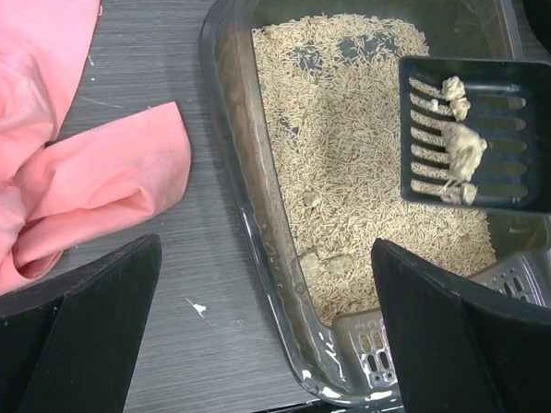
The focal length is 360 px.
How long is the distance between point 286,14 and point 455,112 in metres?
0.192

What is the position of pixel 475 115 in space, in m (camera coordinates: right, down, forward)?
(0.131, -0.060, 0.236)

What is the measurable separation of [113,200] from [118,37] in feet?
0.509

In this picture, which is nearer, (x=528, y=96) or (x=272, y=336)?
(x=528, y=96)

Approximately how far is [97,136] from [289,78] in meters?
0.181

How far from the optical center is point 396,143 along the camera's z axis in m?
0.352

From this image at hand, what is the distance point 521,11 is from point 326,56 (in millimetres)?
245

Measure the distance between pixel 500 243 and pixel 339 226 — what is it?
174 millimetres

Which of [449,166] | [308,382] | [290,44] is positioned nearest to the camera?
[449,166]

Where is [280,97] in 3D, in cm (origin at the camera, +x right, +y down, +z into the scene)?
(0.4, -10.3, 34.1)

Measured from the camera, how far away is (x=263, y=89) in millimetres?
336

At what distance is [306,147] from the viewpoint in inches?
13.30

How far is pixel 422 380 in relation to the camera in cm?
10.2

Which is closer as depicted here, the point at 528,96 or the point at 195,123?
the point at 528,96

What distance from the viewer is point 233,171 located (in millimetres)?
273

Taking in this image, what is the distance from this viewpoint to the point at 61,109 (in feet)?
1.021

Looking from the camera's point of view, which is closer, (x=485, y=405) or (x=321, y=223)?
(x=485, y=405)

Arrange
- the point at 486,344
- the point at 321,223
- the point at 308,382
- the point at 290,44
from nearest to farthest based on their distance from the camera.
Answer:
the point at 486,344, the point at 308,382, the point at 321,223, the point at 290,44

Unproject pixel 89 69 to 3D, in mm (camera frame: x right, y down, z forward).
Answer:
(-168, -123, 319)

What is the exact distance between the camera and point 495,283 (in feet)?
0.970

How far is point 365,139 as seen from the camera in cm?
34.7

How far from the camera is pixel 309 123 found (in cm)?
34.2

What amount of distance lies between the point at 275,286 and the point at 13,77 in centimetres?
25.7
